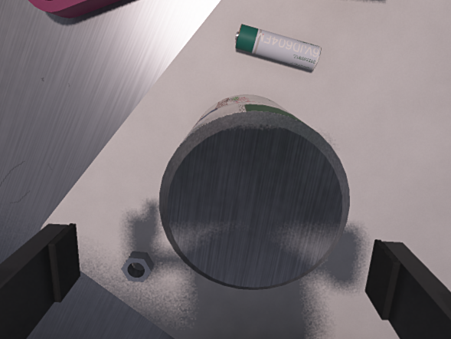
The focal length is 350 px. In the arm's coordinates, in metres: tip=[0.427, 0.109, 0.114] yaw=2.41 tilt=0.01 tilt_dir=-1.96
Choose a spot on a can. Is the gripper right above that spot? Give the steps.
Can: pixel (253, 195)
Where the gripper would land: (224, 233)
Gap right in the image ≈ 0.010 m
Gap up in the image ≈ 0.016 m
Image right, in the arm's axes = (cos(yaw), sin(yaw)) = (cos(2.41), sin(2.41)) = (-0.744, 0.668)
Image up, in the arm's axes = (-sin(yaw), cos(yaw)) = (-0.668, -0.744)
Move = gap right × image right + gap up × image up = 0.010 × (-0.744, 0.668) + 0.016 × (-0.668, -0.744) = (-0.018, -0.005) m
Goal = tip + move = (0.427, 0.109) + (-0.018, -0.005) = (0.409, 0.104) m
Distance to move = √((-0.018)² + (-0.005)²) = 0.019 m
Lined up (within 0.02 m)? 0.019 < 0.02, so yes
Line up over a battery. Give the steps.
Battery: pixel (277, 47)
Where the gripper would land: (224, 233)
Gap right in the image ≈ 0.025 m
Gap up in the image ≈ 0.075 m
Image right, in the arm's axes = (cos(yaw), sin(yaw)) = (cos(2.41), sin(2.41)) = (-0.744, 0.668)
Image up, in the arm's axes = (-sin(yaw), cos(yaw)) = (-0.668, -0.744)
Move = gap right × image right + gap up × image up = 0.025 × (-0.744, 0.668) + 0.075 × (-0.668, -0.744) = (-0.069, -0.039) m
Goal = tip + move = (0.427, 0.109) + (-0.069, -0.039) = (0.358, 0.070) m
Distance to move = √((-0.069)² + (-0.039)²) = 0.079 m
Lined up before moving (within 0.02 m)? 0.079 ≥ 0.02, so no
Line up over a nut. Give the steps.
Nut: pixel (135, 272)
Where the gripper would land: (224, 233)
Gap right in the image ≈ -0.066 m
Gap up in the image ≈ -0.088 m
Image right, in the arm's axes = (cos(yaw), sin(yaw)) = (cos(2.41), sin(2.41)) = (-0.744, 0.668)
Image up, in the arm's axes = (-sin(yaw), cos(yaw)) = (-0.668, -0.744)
Move = gap right × image right + gap up × image up = -0.066 × (-0.744, 0.668) + (-0.088) × (-0.668, -0.744) = (0.108, 0.021) m
Goal = tip + move = (0.427, 0.109) + (0.108, 0.021) = (0.535, 0.130) m
Distance to move = √(0.108² + 0.021²) = 0.110 m
Lined up before moving (within 0.02 m)? 0.110 ≥ 0.02, so no
